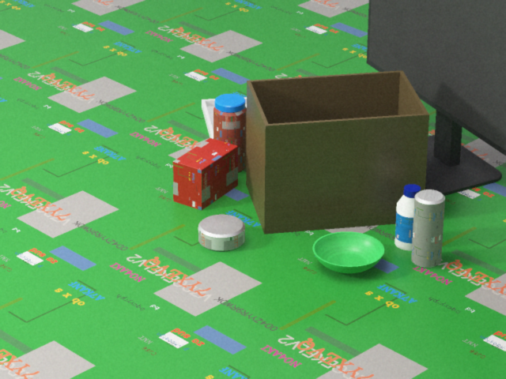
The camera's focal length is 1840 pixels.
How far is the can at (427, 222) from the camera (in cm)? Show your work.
True size ≈ 14.1 cm
Opposite edges: (425, 268), (430, 190)
Size in pixels = √((430 - 425)² + (268 - 190)²) = 78 px
Depth = focal length × true size / size in pixels = 1840 × 14.1 / 78 = 332.6 cm
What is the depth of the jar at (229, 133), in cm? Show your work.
True size ≈ 6.3 cm
Opposite edges: (213, 133), (246, 133)
Size in pixels = 246 - 213 = 33 px
Depth = focal length × true size / size in pixels = 1840 × 6.3 / 33 = 351.3 cm
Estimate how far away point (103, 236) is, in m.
3.356
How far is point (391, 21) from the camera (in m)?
3.644
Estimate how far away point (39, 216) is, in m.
3.422
